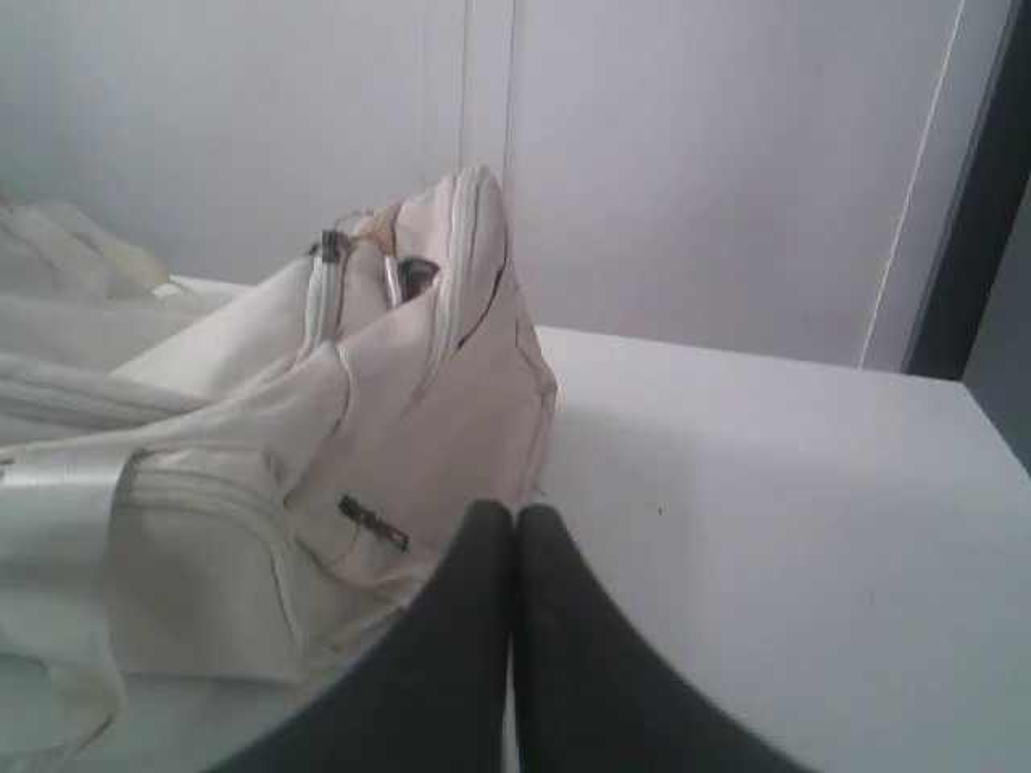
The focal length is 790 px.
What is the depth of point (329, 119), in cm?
116.2
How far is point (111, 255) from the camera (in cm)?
65.5
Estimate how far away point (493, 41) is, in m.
1.069
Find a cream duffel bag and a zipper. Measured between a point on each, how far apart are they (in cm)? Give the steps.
Cream duffel bag: at (227, 506), depth ≈ 26.5 cm
Zipper: at (195, 491), depth ≈ 26.3 cm
Difference across the image ≈ 1.1 cm
Depth difference = 26.5 - 26.3 = 0.2 cm
Distance = √(difference across the image² + depth difference²) = √(1.1² + 0.2²) = 1.1 cm
